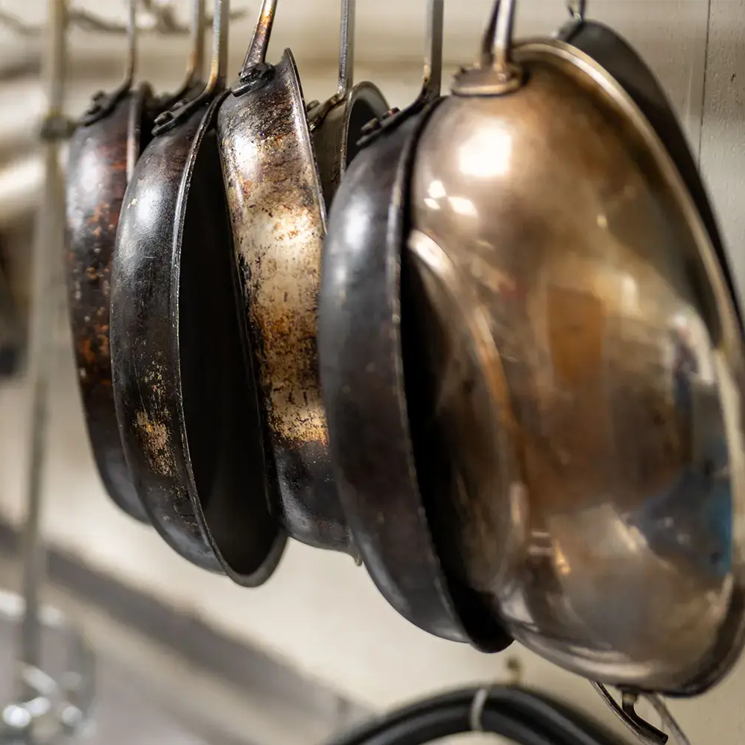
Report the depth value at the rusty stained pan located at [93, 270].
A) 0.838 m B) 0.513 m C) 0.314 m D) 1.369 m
A) 0.838 m
